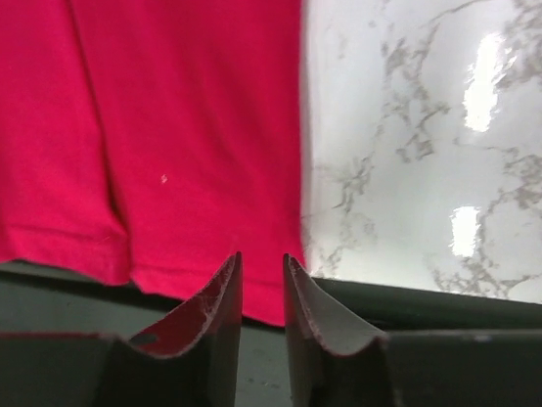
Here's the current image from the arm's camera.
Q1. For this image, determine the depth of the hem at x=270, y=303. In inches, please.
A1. 7.2 in

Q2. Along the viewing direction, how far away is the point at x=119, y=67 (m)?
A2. 0.163 m

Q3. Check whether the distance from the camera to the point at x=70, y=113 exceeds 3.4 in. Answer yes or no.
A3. yes

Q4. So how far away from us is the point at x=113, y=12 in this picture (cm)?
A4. 15.5 cm

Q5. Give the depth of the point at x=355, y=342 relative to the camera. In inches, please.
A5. 2.7 in

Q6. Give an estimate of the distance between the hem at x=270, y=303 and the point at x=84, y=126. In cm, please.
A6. 12.3 cm

